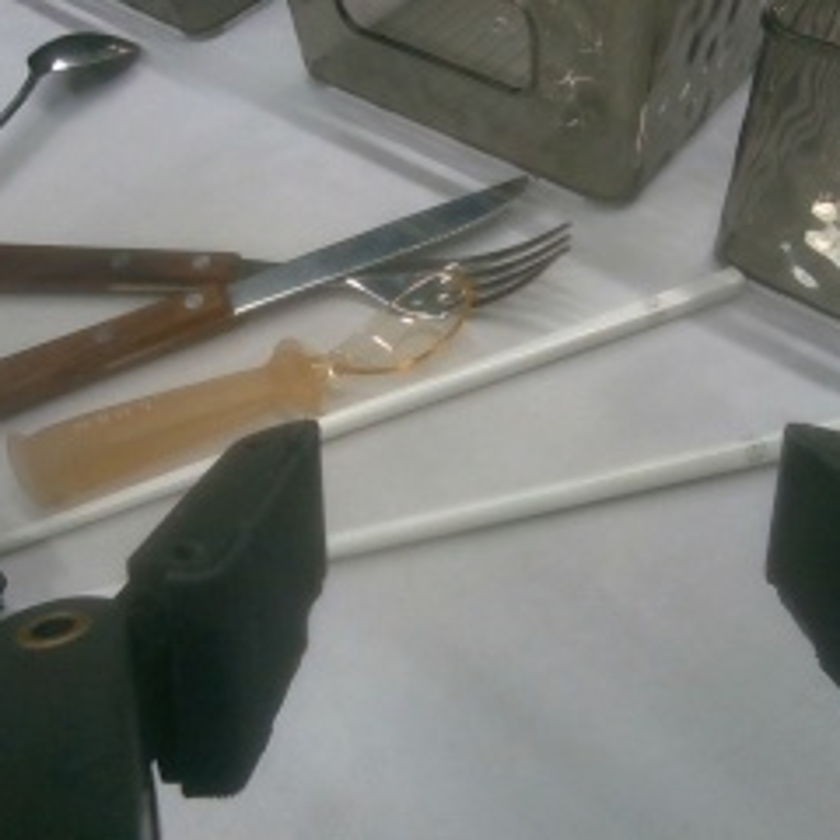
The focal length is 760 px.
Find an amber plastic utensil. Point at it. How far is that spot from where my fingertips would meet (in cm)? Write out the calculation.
Where the fingertips would meet: pixel (539, 465), depth ≈ 11.2 cm
Amber plastic utensil: pixel (110, 446), depth ≈ 19.5 cm
Ahead = object depth − fingertip depth = 19.5 − 11.2 = 8.3 cm
Right of the fingertips ≈ -10.3 cm
Down from the fingertips ≈ 0.0 cm
Straight-line distance = √(ahead² + right² + down²) = √(8.3² + (-10.3)² + 0.0²) = 13.2 cm
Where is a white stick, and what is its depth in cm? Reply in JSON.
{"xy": [694, 295], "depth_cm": 22.6}
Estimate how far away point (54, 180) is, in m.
0.281
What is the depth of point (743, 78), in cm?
28.1
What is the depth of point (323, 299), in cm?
23.9
